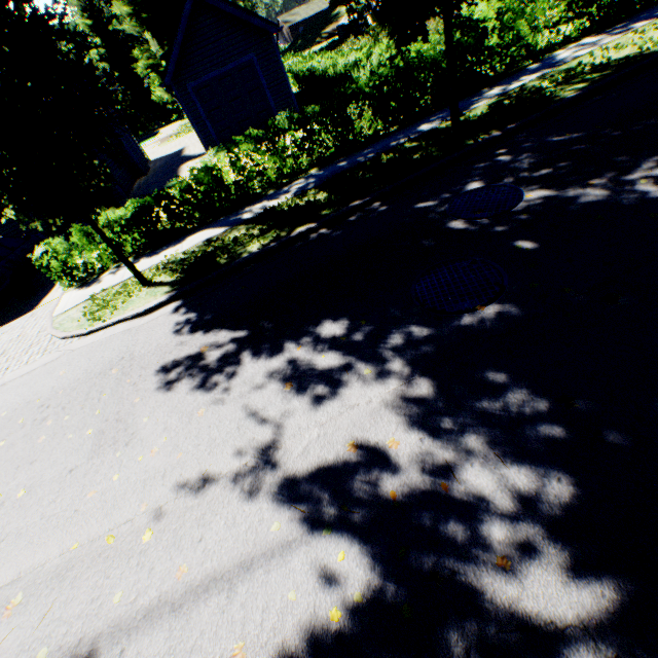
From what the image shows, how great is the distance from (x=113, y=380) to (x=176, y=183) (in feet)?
18.9

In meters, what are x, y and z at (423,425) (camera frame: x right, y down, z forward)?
(0.89, 0.91, 3.11)

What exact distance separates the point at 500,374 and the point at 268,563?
2672 mm

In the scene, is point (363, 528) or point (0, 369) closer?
point (363, 528)

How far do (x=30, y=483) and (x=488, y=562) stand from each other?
5512mm

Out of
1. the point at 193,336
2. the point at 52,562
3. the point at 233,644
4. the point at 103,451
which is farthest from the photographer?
the point at 193,336

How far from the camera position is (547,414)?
2795mm

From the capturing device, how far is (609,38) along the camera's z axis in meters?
8.75

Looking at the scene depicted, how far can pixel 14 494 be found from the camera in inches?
171

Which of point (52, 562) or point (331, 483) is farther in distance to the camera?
point (52, 562)

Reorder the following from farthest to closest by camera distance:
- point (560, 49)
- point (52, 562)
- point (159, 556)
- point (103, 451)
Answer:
point (560, 49), point (103, 451), point (52, 562), point (159, 556)

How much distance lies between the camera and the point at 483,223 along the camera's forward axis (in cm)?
503

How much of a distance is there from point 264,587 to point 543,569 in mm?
2021

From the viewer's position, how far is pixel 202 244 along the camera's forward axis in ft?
27.1

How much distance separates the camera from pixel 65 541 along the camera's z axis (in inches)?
140

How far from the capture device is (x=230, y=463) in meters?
3.54

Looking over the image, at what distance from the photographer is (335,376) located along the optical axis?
12.7 ft

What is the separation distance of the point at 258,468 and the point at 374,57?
14720mm

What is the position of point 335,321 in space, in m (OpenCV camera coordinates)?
(0.09, -0.11, 4.60)

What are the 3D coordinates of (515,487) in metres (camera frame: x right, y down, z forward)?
(1.42, 1.21, 2.51)

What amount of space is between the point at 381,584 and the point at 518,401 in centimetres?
187

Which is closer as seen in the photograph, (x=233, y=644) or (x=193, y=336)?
(x=233, y=644)

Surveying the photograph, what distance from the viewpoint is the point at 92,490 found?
3934mm
